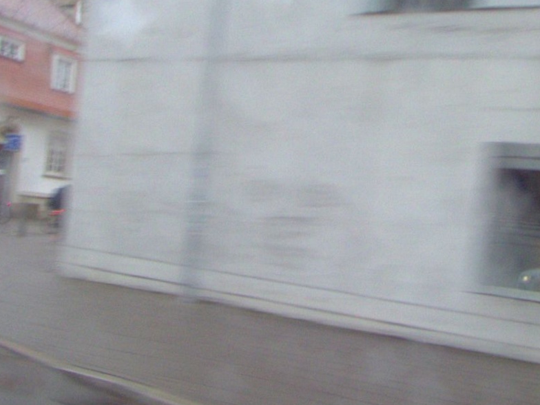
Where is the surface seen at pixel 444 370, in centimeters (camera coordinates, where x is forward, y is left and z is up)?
(755, -200, -185)

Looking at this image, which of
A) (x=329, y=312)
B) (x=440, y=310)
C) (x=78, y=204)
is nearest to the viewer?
(x=440, y=310)

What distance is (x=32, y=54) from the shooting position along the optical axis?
97.8 feet

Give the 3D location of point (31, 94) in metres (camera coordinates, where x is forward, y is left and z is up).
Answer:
(29.39, 9.88, 4.26)

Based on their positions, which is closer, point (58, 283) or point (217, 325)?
point (217, 325)

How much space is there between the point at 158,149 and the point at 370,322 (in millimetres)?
4709

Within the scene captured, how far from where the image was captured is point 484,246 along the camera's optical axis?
353 inches

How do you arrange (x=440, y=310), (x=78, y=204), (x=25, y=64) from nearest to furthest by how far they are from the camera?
(x=440, y=310) → (x=78, y=204) → (x=25, y=64)

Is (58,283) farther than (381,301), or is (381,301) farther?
(58,283)

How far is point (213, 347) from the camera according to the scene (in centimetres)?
782

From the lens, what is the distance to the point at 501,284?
9148mm

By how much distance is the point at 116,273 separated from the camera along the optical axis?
472 inches

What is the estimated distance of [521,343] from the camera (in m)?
8.40

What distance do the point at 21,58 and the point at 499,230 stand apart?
975 inches

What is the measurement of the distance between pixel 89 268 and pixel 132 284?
106 cm

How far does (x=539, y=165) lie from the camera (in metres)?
8.90

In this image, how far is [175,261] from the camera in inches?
448

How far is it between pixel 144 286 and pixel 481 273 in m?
5.68

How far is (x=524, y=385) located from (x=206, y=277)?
5425mm

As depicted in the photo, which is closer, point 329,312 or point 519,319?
point 519,319

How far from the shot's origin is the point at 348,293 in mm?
9725

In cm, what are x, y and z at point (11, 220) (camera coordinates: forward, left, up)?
(2482, 915, -64)

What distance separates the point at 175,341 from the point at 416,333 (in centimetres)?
330
